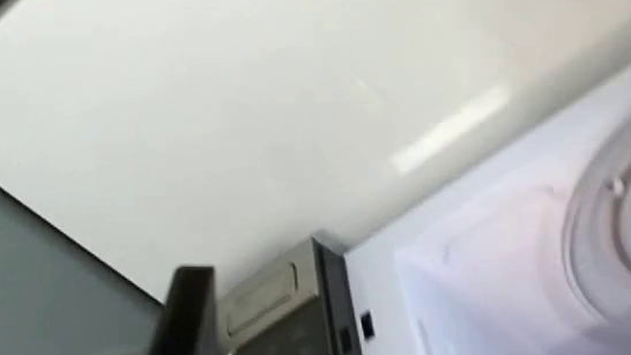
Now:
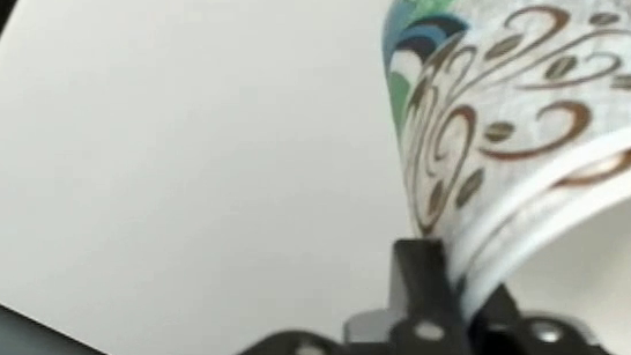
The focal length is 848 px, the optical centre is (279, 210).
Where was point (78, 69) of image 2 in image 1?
[98, 9]
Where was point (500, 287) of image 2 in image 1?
moved
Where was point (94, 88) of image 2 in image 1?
[106, 25]
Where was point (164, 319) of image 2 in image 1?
[103, 203]
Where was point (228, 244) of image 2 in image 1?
[169, 156]
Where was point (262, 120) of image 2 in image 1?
[221, 75]
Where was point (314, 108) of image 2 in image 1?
[260, 74]
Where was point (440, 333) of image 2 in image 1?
on the gripper
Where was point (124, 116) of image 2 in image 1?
[122, 49]
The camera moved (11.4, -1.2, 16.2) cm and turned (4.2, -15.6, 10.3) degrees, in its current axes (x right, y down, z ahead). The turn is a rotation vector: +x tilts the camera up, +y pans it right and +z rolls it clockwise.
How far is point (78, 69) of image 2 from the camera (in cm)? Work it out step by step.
In image 1: (98, 9)
Lens distortion: small
Without the rotation = (98, 9) rotated by (-4.2, 15.6, -10.3) degrees = (305, 92)
Disparity in x = 305 - 78 = 227 px
Pixels from centre = 305 - 279 = 26 px
Depth = (focal length * move right - pixels from centre * move ahead) / disparity = (848 * 11.4 - 26 * 16.2) / 227 = (9667.2 - 421.2) / 227 = 9246 / 227 = 40.7 cm
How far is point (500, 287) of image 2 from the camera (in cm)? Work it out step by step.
In image 1: it moved, so can't triangulate
Estimated depth ~ 14.4 cm
